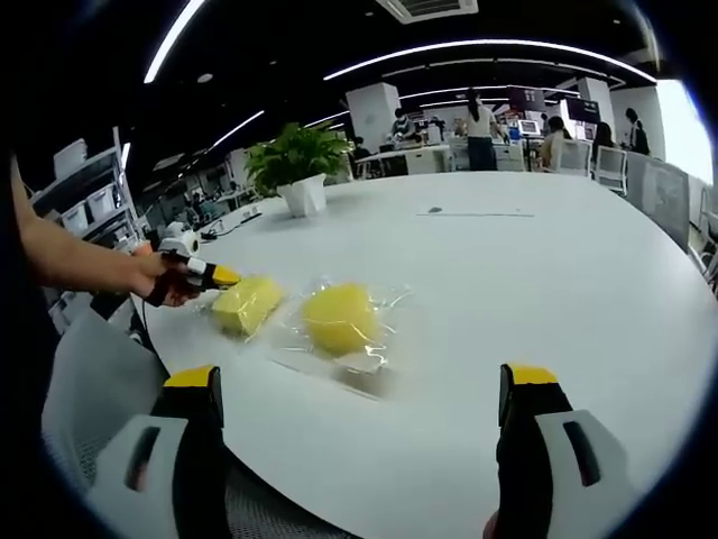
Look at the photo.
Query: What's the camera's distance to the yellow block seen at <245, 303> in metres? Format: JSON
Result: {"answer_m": 0.300}
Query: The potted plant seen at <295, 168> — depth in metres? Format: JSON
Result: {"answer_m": 0.703}
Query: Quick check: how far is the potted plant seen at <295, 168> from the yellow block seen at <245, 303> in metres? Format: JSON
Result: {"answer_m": 0.547}
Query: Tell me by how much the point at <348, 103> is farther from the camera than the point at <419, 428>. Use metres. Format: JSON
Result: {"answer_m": 4.465}
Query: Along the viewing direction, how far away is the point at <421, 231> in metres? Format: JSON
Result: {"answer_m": 0.462}
